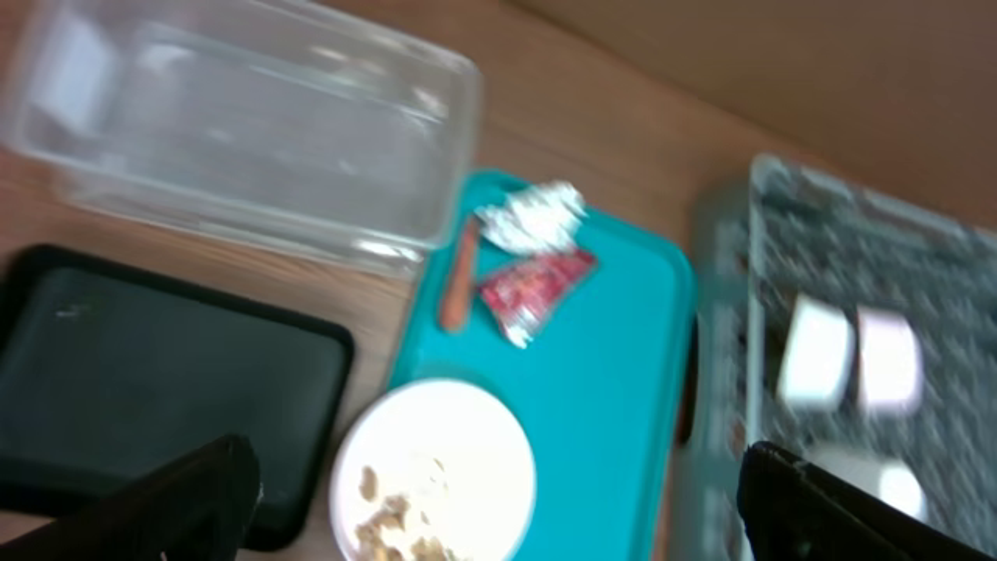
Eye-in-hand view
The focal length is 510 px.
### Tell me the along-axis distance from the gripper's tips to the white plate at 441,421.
298 mm

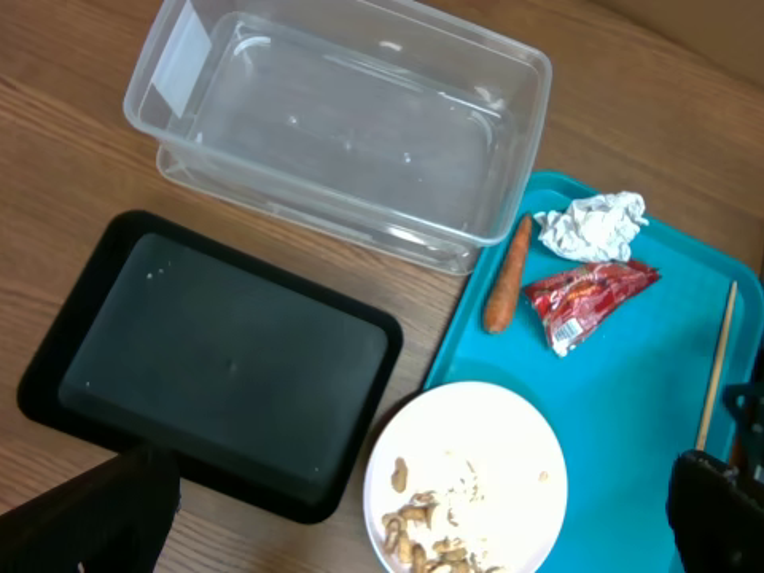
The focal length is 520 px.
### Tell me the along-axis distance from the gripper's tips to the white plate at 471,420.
300 mm

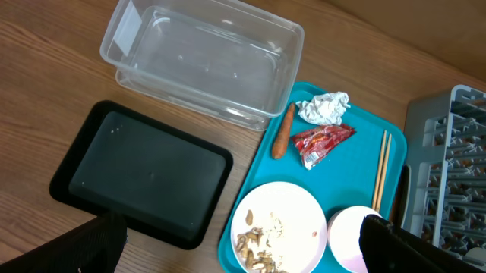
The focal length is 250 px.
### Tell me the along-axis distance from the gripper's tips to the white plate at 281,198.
311 mm

